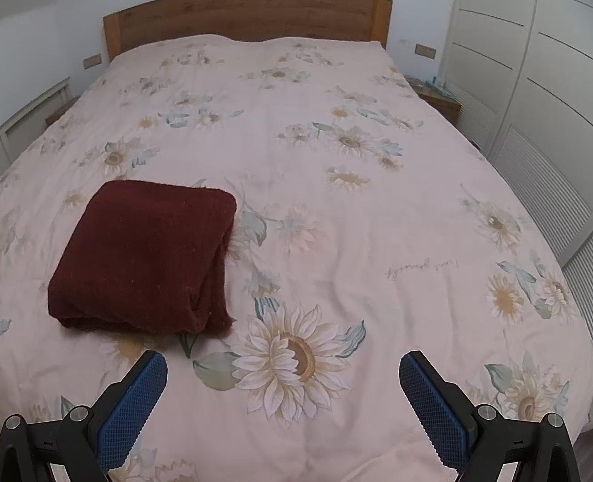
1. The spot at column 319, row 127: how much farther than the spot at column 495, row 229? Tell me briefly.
Roughly 197 mm.
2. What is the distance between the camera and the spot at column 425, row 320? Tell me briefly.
Depth: 325 mm.
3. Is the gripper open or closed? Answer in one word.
Open
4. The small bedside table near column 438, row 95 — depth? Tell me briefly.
That's 1476 mm.
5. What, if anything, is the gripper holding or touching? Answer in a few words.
Nothing is being held
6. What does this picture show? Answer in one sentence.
A folded dark red cloth lies on a bed with a pale floral cover and a wooden headboard, with two gripper fingers visible at the bottom.
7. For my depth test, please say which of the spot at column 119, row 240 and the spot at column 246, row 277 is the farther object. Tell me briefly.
That's the spot at column 246, row 277.
